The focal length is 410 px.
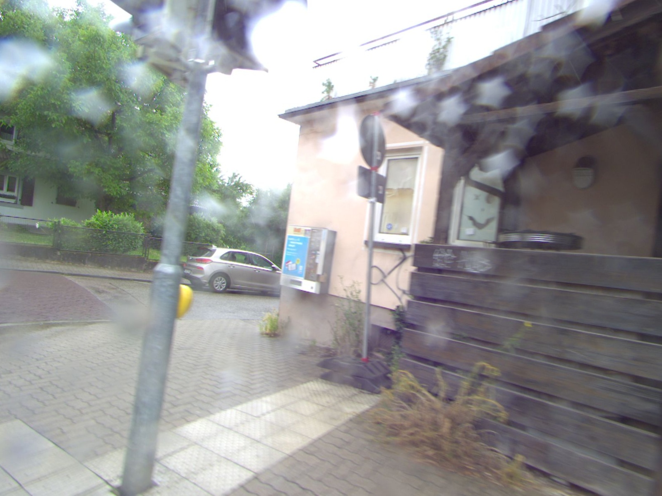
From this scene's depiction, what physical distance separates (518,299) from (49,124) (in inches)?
913

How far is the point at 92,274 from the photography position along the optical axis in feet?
42.9

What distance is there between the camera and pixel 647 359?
7.48ft

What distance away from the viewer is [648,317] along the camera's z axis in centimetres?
231

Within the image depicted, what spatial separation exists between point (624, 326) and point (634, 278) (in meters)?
0.29

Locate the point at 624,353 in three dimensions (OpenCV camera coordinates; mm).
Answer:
(1796, 618, 2363)

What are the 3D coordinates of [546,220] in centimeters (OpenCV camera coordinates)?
(241, -30, 441)

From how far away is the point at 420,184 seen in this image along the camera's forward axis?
5.66 meters

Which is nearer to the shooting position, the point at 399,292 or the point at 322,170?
the point at 399,292

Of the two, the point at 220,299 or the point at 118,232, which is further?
the point at 118,232

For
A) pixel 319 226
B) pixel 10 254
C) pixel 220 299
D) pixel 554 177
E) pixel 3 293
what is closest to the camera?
pixel 554 177

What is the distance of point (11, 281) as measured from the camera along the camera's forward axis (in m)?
9.63

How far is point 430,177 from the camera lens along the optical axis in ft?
18.2

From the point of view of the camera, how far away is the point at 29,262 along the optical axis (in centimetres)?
1315

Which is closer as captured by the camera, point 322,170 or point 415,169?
point 415,169

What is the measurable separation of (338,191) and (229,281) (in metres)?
7.88

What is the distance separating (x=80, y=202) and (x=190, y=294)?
54.6 ft

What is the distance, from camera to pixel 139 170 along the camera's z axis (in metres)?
23.7

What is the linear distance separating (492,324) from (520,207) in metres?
2.05

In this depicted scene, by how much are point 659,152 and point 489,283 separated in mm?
1341

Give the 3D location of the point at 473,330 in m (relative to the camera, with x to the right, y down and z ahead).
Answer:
(1.14, 0.63, 3.17)

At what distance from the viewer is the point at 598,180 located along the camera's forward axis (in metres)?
4.04

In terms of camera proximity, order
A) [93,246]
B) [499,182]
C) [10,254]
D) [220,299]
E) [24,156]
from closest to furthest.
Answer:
1. [499,182]
2. [220,299]
3. [10,254]
4. [93,246]
5. [24,156]
